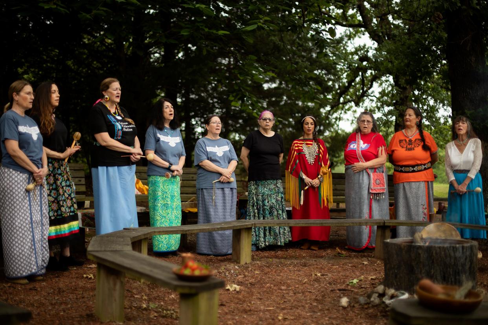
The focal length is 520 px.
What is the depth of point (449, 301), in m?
2.783
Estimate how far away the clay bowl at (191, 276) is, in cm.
281.4
